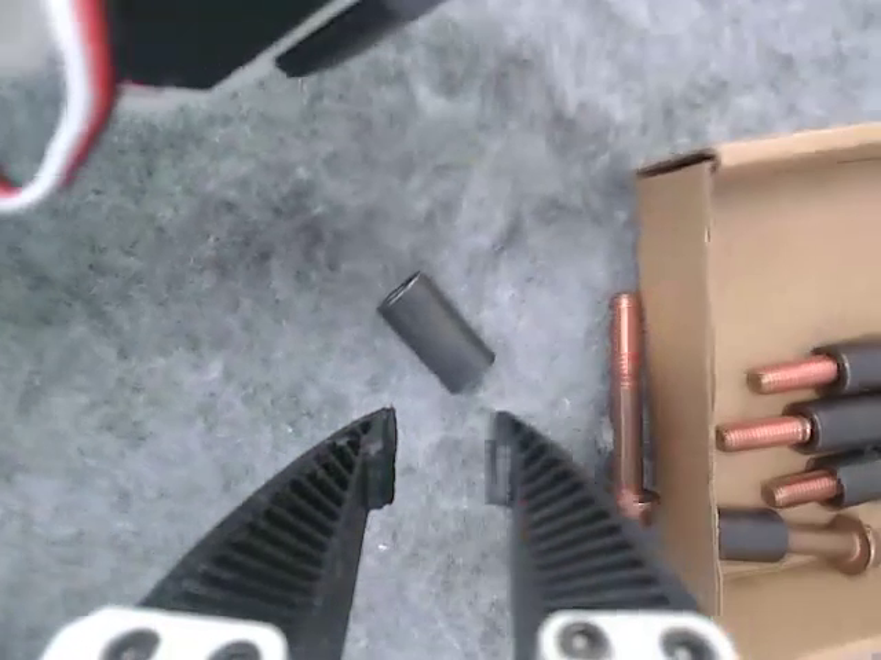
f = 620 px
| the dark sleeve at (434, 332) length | 3.9 centimeters |
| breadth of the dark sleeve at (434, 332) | 1.8 centimeters |
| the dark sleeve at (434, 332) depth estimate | 18.0 centimeters |
